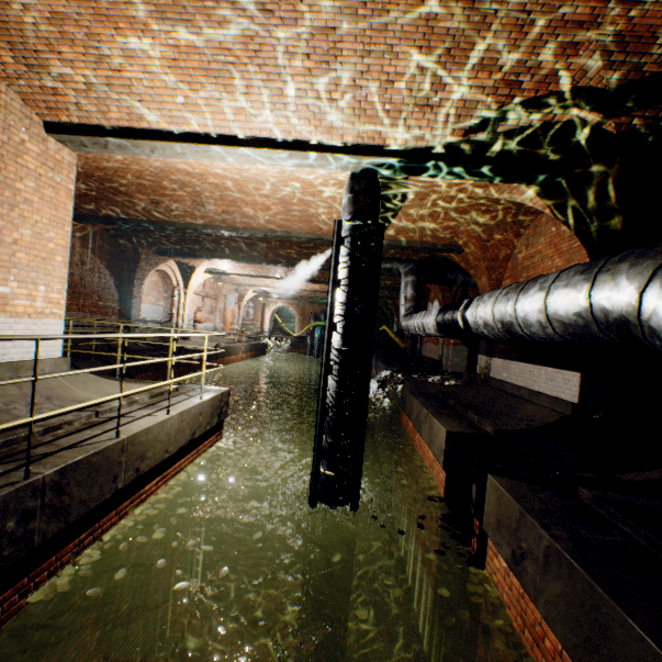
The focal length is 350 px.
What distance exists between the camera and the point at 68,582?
360cm

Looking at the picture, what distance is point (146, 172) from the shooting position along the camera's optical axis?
805 centimetres

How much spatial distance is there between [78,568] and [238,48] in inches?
244

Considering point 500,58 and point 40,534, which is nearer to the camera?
point 40,534

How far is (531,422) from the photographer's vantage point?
6.51m

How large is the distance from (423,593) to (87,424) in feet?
22.6

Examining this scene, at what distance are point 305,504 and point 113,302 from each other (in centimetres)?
1154

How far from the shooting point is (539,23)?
135 inches

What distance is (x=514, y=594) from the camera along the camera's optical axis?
3.55 m

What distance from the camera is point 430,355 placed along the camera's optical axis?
1784 cm

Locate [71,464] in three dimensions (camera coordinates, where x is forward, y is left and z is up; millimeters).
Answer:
(3690, 2697, -1400)

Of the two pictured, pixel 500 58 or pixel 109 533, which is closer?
pixel 500 58

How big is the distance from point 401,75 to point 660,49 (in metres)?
2.58

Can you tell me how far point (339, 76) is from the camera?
14.1 feet

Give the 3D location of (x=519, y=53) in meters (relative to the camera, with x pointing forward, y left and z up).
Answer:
(3.78, -2.03, 2.97)

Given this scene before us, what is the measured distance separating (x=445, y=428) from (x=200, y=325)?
2059 centimetres

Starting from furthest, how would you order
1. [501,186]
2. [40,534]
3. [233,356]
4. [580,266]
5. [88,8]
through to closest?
[233,356] > [501,186] > [88,8] > [40,534] > [580,266]

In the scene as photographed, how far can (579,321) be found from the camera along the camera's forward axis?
233cm

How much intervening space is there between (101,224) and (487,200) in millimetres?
11313

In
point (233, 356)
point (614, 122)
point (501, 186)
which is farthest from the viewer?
point (233, 356)

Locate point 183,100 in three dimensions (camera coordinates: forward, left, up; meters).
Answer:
(4.94, 2.02, 3.17)

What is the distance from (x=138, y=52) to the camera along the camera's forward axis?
430 cm

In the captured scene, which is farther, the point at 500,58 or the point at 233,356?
the point at 233,356
